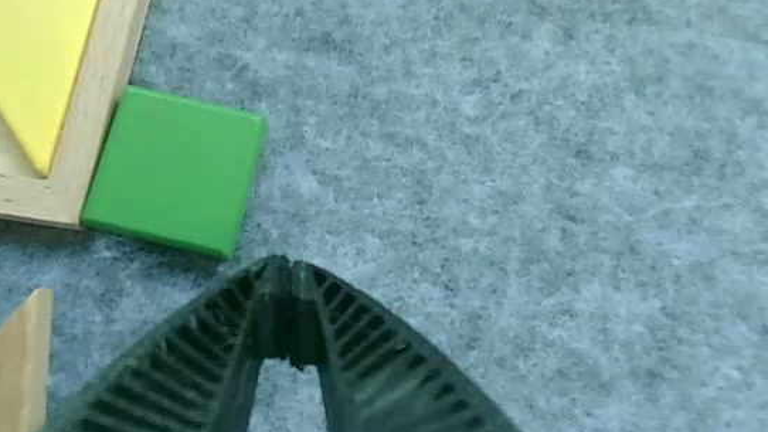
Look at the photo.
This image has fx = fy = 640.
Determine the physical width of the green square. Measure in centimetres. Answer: 3.6 centimetres.
